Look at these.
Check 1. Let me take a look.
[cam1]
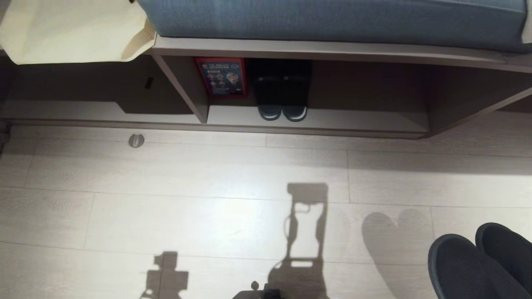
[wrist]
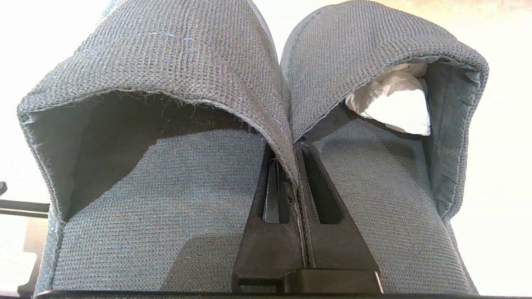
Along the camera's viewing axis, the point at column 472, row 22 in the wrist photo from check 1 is 55 cm out.
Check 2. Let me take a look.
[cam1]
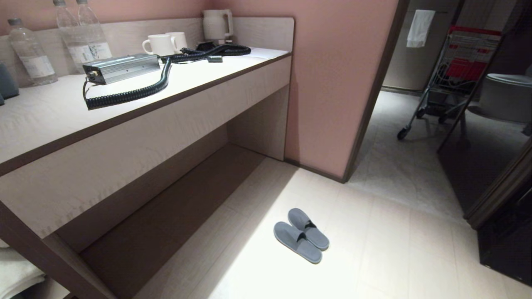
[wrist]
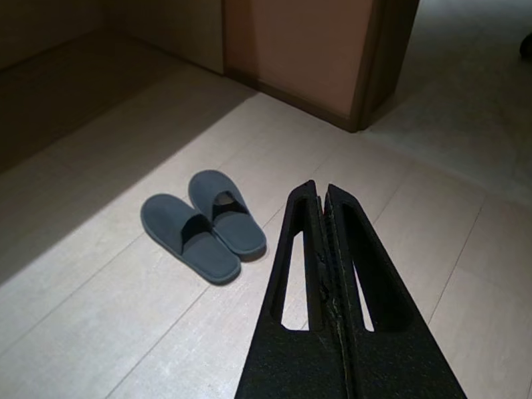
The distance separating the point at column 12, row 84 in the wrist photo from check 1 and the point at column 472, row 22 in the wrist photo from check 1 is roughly 95 cm.
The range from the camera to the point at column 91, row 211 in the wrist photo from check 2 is 98 cm.
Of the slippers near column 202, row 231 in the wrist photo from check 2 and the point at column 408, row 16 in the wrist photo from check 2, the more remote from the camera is the point at column 408, row 16 in the wrist photo from check 2.
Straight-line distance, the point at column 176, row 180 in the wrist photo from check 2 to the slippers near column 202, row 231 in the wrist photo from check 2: 19 cm.
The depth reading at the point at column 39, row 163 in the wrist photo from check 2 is 108 cm.
